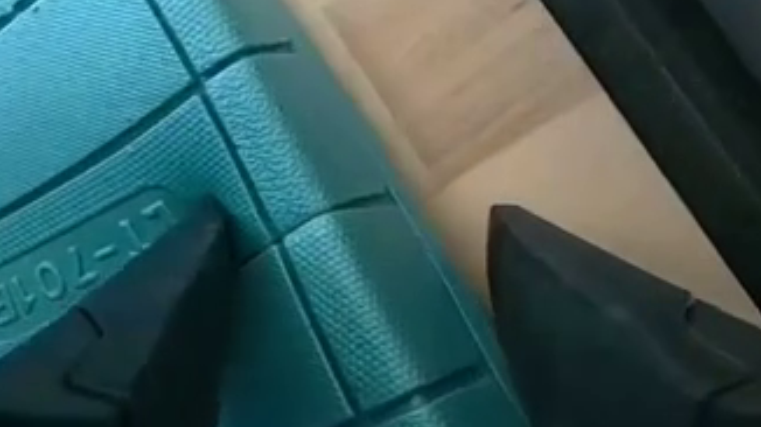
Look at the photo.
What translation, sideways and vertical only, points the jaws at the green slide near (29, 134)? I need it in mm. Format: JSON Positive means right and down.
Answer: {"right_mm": -52, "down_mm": -12}
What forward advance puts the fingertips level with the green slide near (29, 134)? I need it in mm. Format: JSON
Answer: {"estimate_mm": 9}
